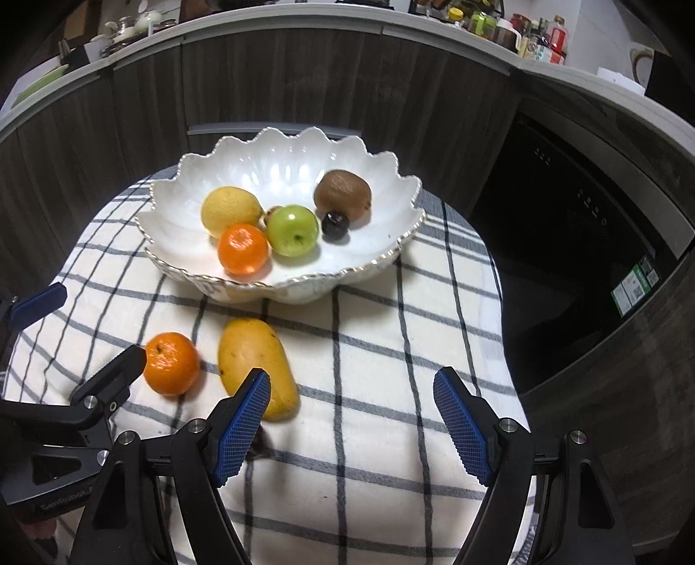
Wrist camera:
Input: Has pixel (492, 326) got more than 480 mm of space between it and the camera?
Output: no
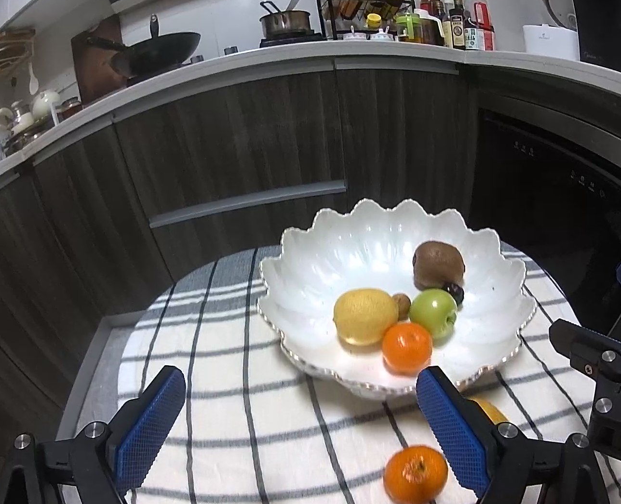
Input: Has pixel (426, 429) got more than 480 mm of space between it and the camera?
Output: no
